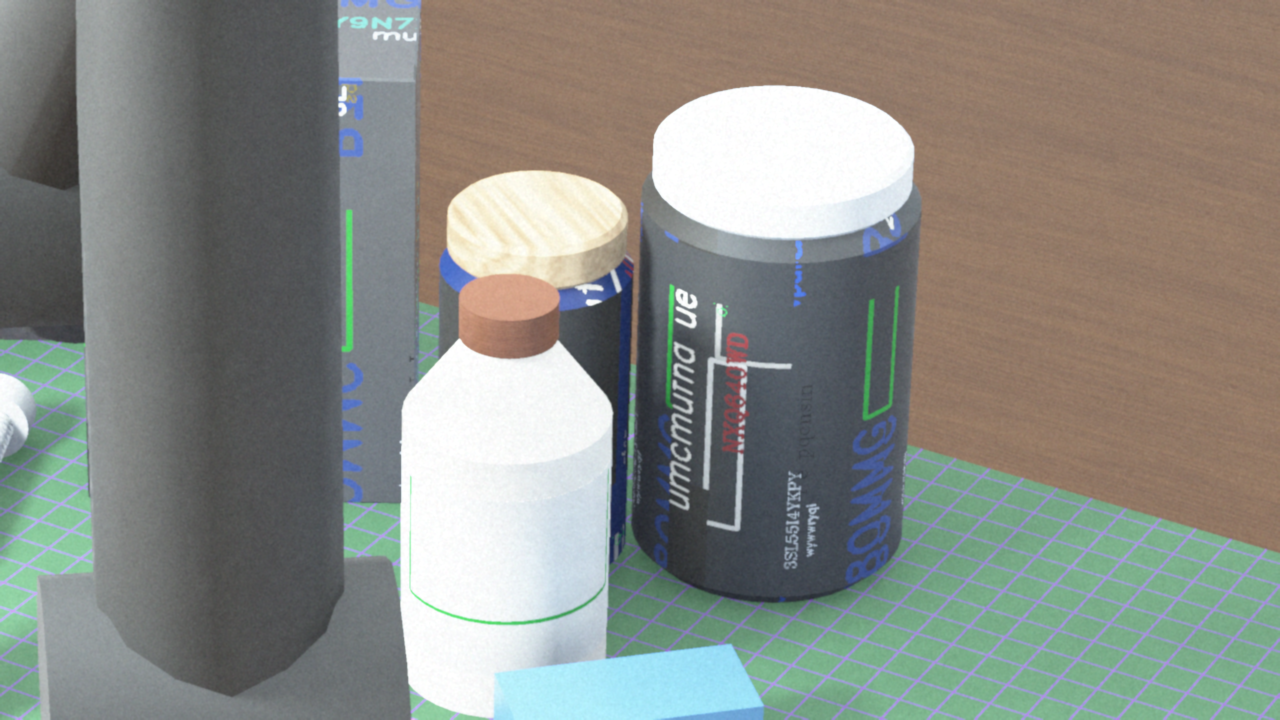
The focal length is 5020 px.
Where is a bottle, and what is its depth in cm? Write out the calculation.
Position in the image: (503, 501)
Opposite edges: (505, 670), (508, 273)
Size in pixels = √((508 − 505)² + (670 − 273)²) = 397 px
True size ≈ 12.1 cm
Depth = focal length × true size ÷ size in pixels = 5020 × 12.1 ÷ 397 = 153.0 cm
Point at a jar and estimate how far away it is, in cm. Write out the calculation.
Position in the image: (775, 343)
Opposite edges: (765, 602), (786, 87)
Size in pixels = √((786 − 765)² + (602 − 87)²) = 515 px
True size ≈ 16.3 cm
Depth = focal length × true size ÷ size in pixels = 5020 × 16.3 ÷ 515 = 158.9 cm
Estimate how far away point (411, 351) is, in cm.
161.7
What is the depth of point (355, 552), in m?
1.62
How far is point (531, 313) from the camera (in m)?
1.49
